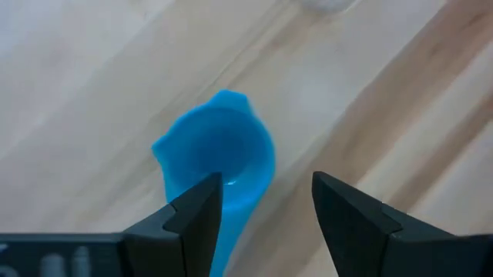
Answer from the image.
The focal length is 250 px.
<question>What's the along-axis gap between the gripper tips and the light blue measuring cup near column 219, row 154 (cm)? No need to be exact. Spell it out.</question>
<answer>Four centimetres.</answer>
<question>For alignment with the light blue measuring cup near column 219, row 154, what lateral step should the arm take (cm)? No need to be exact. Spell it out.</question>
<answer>Left three centimetres.</answer>
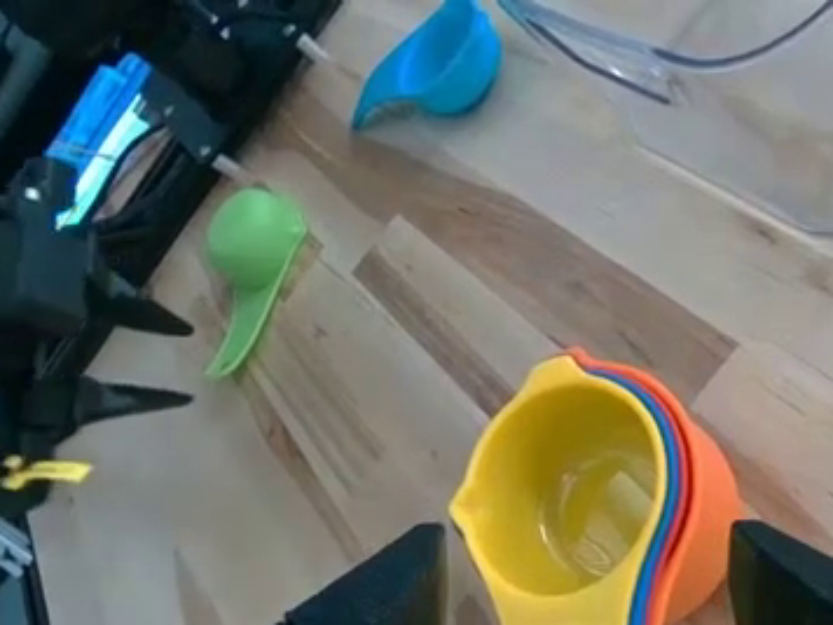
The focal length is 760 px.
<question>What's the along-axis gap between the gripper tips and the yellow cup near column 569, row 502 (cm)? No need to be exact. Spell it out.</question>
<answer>Fifteen centimetres.</answer>
